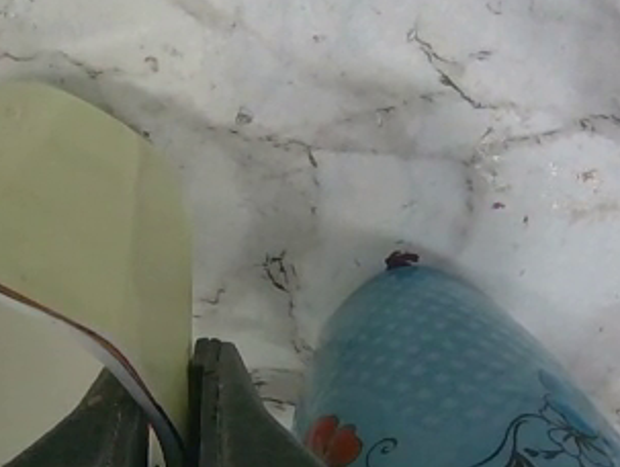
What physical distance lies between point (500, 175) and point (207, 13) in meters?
0.087

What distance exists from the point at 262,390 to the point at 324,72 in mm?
102

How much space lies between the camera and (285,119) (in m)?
0.207

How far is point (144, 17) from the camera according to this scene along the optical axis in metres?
0.192

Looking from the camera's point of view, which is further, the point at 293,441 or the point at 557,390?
the point at 557,390

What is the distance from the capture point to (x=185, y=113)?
205mm

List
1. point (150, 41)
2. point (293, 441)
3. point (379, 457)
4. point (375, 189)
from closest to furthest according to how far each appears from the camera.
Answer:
point (293, 441)
point (379, 457)
point (150, 41)
point (375, 189)

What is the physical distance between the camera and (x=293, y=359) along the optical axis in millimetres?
244

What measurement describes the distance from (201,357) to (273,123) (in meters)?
0.089

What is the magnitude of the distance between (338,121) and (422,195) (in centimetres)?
3.1

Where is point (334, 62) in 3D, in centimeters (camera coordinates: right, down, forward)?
(0.6, -4.2, 20.1)

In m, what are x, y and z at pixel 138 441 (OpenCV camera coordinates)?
(-0.022, 0.026, 0.099)

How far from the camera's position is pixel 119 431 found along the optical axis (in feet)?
0.321

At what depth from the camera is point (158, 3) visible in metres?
0.191

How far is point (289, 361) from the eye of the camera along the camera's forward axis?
0.244m

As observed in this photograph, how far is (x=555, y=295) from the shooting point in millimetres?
237

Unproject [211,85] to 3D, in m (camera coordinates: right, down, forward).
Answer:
(-0.025, -0.037, 0.201)

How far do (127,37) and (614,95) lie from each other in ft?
0.398

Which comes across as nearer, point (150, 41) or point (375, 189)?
point (150, 41)

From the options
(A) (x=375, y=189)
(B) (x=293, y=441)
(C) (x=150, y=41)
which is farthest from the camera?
(A) (x=375, y=189)

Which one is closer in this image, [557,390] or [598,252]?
[557,390]

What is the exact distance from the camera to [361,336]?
0.663 ft

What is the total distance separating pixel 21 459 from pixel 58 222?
0.043 metres
